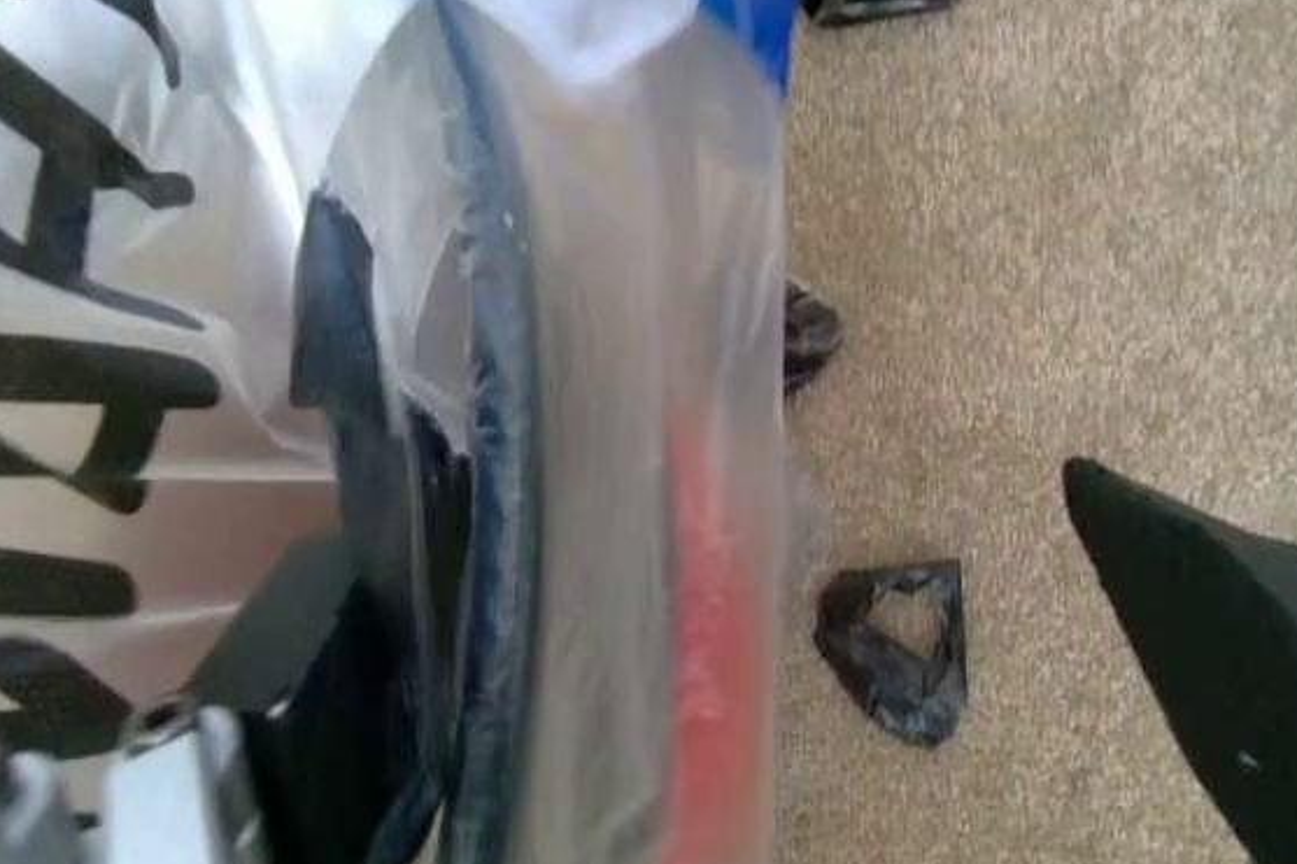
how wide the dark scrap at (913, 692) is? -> It measures about 5.7 centimeters.
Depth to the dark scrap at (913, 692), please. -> Around 31.6 centimeters.
